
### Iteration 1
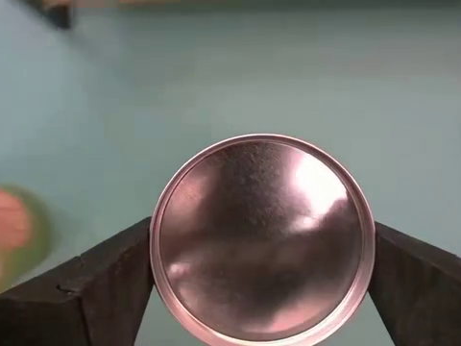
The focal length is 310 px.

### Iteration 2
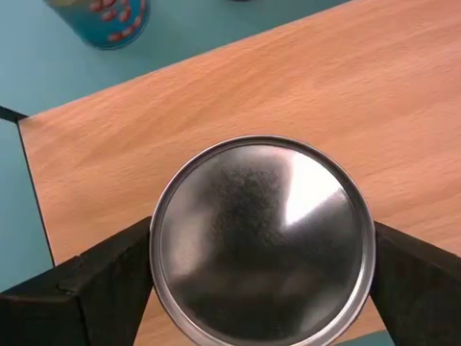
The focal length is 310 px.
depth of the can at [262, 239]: 0.09 meters
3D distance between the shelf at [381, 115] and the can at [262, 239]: 0.14 meters
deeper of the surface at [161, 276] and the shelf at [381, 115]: the shelf at [381, 115]
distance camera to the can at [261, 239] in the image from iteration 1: 0.10 meters
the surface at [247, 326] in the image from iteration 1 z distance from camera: 0.09 meters
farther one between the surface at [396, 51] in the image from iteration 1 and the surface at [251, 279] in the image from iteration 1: the surface at [396, 51] in the image from iteration 1
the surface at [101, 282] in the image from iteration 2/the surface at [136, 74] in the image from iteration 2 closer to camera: the surface at [101, 282] in the image from iteration 2
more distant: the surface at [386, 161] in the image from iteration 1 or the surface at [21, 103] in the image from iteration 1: the surface at [386, 161] in the image from iteration 1
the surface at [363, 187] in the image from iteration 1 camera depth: 0.24 meters
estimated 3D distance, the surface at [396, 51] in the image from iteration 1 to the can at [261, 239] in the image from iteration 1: 0.21 meters
